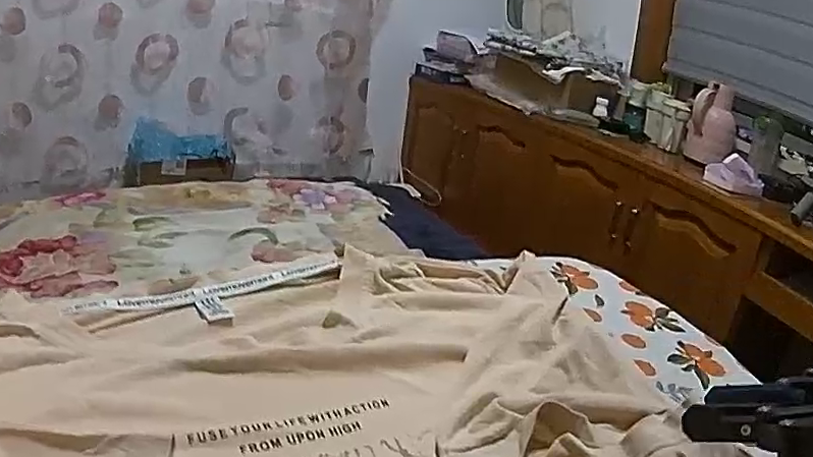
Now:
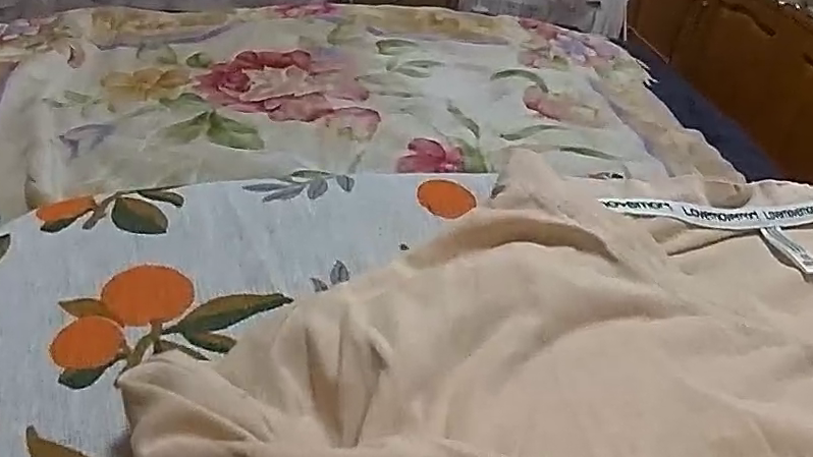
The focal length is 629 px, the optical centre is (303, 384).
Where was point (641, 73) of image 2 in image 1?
[378, 210]
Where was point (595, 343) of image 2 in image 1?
[4, 377]
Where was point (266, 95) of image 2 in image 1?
[33, 277]
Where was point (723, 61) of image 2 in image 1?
[485, 181]
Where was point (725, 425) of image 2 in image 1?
[61, 404]
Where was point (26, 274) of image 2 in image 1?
out of view
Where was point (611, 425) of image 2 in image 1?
out of view
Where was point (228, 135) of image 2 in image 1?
out of view
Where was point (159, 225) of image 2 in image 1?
out of view
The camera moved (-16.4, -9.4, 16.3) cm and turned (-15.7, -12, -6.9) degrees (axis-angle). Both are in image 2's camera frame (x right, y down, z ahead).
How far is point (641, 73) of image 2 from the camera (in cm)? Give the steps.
Same point in image 1: (378, 210)
Lens distortion: too large to triangulate
Estimated depth ≈ 102.2 cm
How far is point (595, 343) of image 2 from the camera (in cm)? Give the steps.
Same point in image 1: (4, 377)
Lens distortion: too large to triangulate
Estimated depth ≈ 15.5 cm
